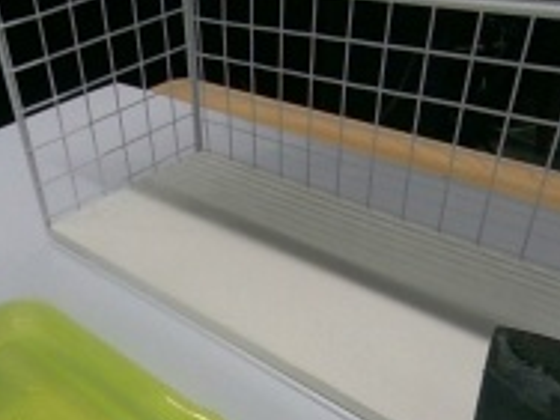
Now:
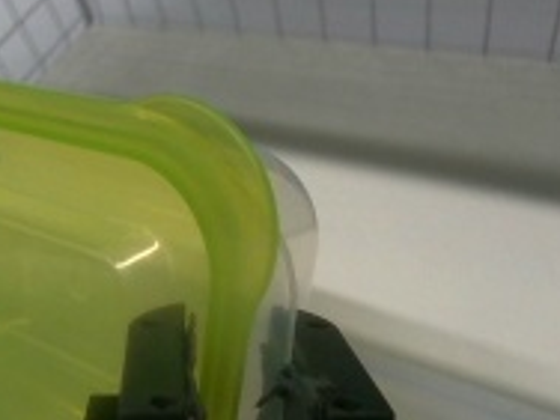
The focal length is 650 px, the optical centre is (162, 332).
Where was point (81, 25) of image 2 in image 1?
[193, 149]
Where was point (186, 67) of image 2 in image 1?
[262, 196]
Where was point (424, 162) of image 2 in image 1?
[414, 297]
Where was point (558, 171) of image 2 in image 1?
[505, 326]
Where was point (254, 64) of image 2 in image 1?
[312, 207]
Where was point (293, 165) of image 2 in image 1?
[321, 276]
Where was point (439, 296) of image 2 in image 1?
[398, 379]
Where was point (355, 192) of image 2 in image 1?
[360, 303]
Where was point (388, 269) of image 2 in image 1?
[368, 354]
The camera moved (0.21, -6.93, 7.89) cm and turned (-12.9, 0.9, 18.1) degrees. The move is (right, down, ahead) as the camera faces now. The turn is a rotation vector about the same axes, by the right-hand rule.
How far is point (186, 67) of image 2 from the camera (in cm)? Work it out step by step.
In image 1: (262, 196)
Lens distortion: small
With the camera's turn undone = (262, 196) rotated by (12.9, -0.9, -18.1) degrees = (184, 10)
Parallax in y = 10 - 67 = -57 px
Pixels from centre = 10 - 332 = -322 px
Depth = (focal length × move down - pixels from centre × move ahead) / parallax = (650 × (-6.93) - (-322) × 7.89) / (-57) = (-4504.5 - (-2540.58)) / (-57) = -1963.92 / (-57) = 34.5 cm
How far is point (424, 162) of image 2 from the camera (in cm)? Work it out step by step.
In image 1: (414, 297)
Lens distortion: small
With the camera's turn undone = (414, 297) rotated by (12.9, -0.9, -18.1) degrees = (367, 69)
Parallax in y = 69 - 162 = -93 px
Pixels from centre = 69 - 332 = -263 px
Depth = (focal length × move down - pixels from centre × move ahead) / parallax = (650 × (-6.93) - (-263) × 7.89) / (-93) = (-4504.5 - (-2075.07)) / (-93) = -2429.43 / (-93) = 26.1 cm
